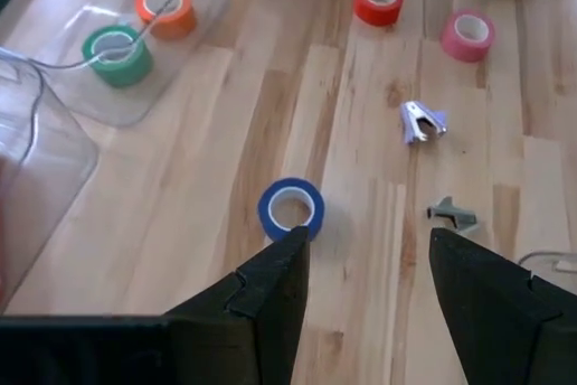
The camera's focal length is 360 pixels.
Question: Approach-axis distance from fingertips to the blue tape roll at pixel (289, 188), please.
Answer: Roughly 22.4 cm.

Question: Is the blue tape roll at pixel (289, 188) leftward or rightward of the gripper?
Answer: Left.

Question: Give me the fingertip distance to the orange tape roll at pixel (175, 22).
Answer: Roughly 41.5 cm.

